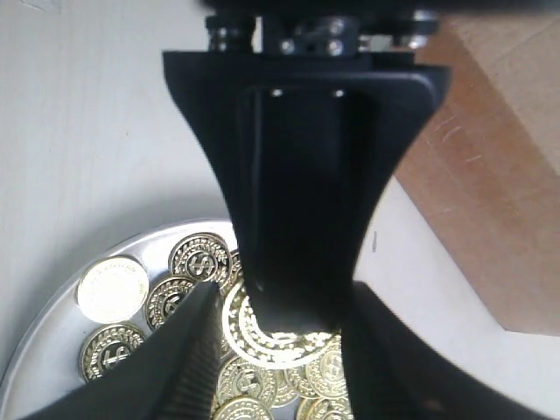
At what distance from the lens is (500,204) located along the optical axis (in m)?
0.225

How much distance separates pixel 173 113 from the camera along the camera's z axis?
0.259 metres

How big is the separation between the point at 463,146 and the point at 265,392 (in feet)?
0.548

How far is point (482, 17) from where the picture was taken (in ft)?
0.658

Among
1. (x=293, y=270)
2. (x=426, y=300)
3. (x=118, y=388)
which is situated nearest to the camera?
(x=118, y=388)

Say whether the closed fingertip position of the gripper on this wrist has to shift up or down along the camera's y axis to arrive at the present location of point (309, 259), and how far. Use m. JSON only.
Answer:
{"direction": "up", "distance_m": 0.019}

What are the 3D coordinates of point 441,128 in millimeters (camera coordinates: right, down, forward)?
(86, -34, 230)

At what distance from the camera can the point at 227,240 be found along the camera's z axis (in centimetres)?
24.3

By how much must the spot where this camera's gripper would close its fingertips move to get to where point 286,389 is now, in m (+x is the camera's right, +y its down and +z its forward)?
(0.003, 0.074, 0.117)

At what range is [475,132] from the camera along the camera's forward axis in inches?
8.43

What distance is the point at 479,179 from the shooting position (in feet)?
0.746

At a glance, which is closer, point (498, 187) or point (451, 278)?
point (498, 187)

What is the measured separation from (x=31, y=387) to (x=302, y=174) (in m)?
0.197

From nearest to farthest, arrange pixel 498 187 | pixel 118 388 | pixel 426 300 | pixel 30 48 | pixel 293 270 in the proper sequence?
pixel 118 388 < pixel 293 270 < pixel 498 187 < pixel 30 48 < pixel 426 300

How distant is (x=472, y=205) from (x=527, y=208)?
3.2cm

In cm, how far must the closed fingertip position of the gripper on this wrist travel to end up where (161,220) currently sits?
14.1

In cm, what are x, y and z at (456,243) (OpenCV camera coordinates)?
(11.2, 3.2, 27.2)

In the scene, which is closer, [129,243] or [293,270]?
[293,270]

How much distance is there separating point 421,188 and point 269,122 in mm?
217

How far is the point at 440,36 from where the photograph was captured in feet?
0.662

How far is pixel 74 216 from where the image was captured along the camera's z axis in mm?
232

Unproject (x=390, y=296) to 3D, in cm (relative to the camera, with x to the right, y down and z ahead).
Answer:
(7.0, 6.4, 26.9)

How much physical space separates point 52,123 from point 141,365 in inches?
8.01

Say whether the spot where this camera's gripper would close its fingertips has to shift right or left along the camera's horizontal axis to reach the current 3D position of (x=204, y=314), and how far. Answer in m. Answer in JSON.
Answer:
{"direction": "left", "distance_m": 0.018}

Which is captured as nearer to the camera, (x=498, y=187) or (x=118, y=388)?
(x=118, y=388)

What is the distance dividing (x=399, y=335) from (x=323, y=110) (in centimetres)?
4.9

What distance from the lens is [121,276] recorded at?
22.2cm
